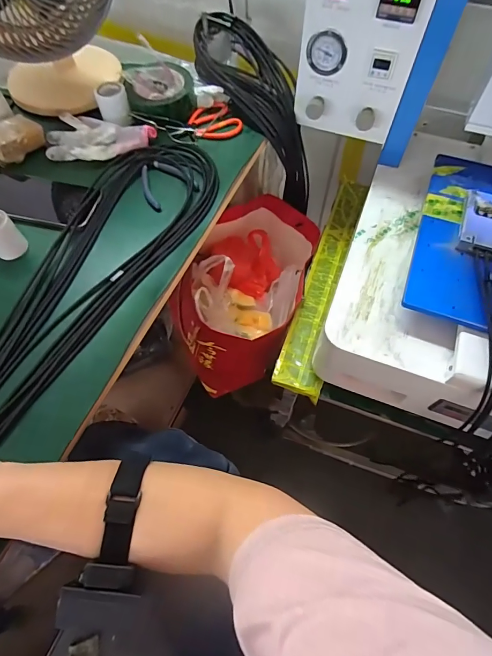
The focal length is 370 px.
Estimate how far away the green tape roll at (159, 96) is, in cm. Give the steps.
Opposite edges: (126, 92), (194, 92)
True span across the view ≈ 10.7 cm
Span in the image = 194 - 126 = 68 px
Depth = focal length * true span / span in the image = 370 * 10.7 / 68 = 58.2 cm
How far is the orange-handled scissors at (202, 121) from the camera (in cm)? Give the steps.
Opposite edges: (170, 133), (241, 133)
True span across the view ≈ 11.5 cm
Span in the image = 241 - 170 = 71 px
Depth = focal length * true span / span in the image = 370 * 11.5 / 71 = 59.9 cm
